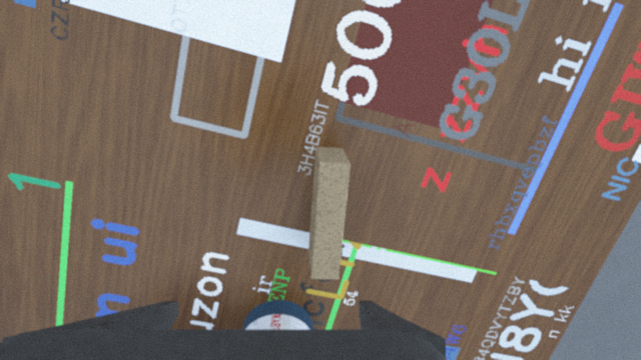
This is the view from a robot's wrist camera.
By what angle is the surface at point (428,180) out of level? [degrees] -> 0 degrees
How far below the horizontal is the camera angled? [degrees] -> 71 degrees
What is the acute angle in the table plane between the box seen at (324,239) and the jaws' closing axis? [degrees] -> 85 degrees
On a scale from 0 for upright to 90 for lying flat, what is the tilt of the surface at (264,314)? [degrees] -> 1 degree
